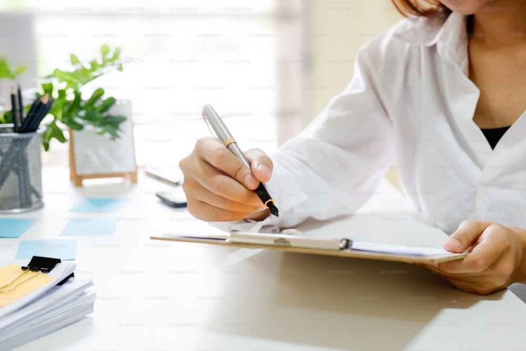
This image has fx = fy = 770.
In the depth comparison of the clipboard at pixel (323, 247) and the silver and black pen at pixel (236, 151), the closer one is the clipboard.
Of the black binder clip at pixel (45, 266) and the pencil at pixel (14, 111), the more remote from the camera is the pencil.
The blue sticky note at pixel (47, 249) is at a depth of 81.7 cm.
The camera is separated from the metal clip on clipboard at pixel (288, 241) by 64.7 cm.
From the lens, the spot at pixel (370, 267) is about 77.5 cm away.
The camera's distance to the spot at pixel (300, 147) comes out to 95.6 cm.
